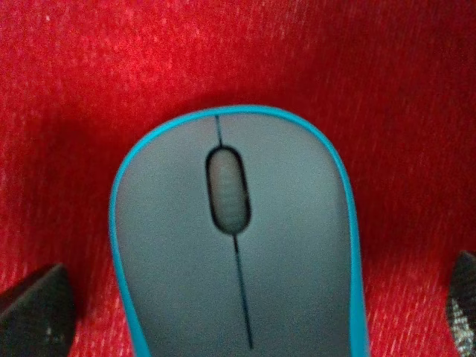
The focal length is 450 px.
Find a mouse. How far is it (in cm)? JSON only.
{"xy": [233, 230], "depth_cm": 9.7}
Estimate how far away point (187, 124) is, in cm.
10.3
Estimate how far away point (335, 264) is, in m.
0.098
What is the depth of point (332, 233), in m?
0.098
